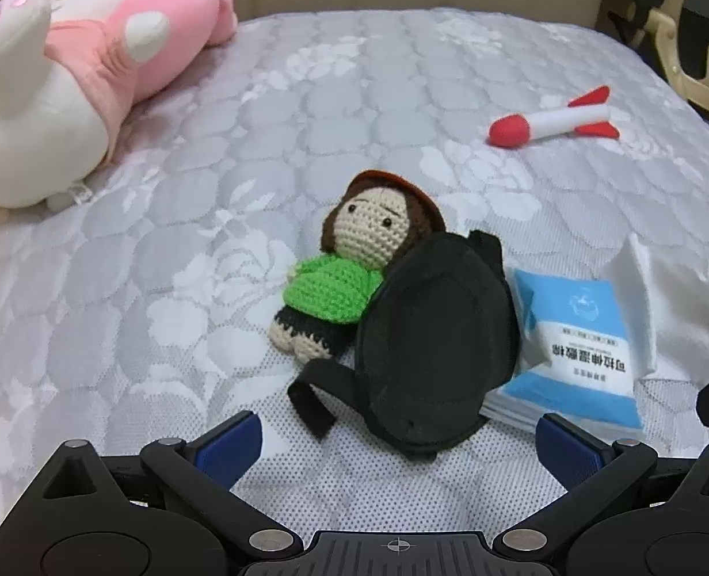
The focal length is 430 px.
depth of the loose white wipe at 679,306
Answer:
0.228 m
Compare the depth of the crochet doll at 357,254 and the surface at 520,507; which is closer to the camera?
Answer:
the surface at 520,507
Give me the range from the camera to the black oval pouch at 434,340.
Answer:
0.225 m
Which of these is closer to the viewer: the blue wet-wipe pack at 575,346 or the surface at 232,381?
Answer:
the blue wet-wipe pack at 575,346
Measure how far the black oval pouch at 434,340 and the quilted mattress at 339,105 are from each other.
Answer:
0.315 m
